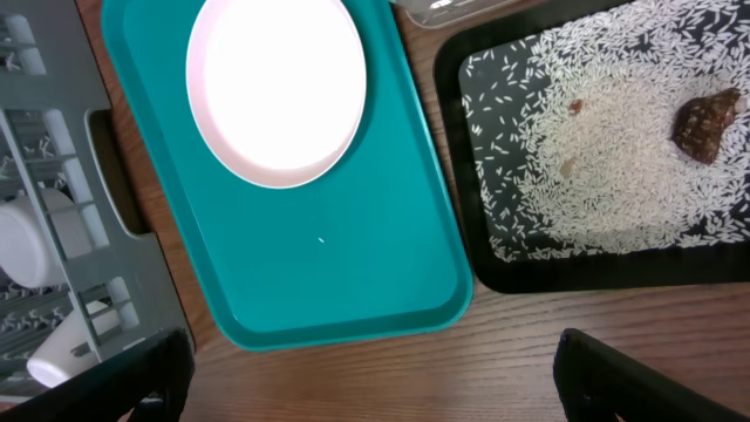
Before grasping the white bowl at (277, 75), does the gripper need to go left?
Yep.
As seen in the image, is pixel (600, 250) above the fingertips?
Yep.
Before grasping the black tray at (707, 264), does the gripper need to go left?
Nope.
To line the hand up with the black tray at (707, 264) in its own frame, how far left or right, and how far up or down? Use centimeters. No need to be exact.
22 cm to the right, 7 cm down.
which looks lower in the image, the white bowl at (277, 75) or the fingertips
The fingertips.
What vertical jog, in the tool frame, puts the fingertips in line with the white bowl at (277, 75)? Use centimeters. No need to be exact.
4 cm up.
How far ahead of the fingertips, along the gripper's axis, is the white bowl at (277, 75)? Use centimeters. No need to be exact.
Approximately 29 cm.
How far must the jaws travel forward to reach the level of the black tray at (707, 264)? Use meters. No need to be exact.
Approximately 0.14 m.
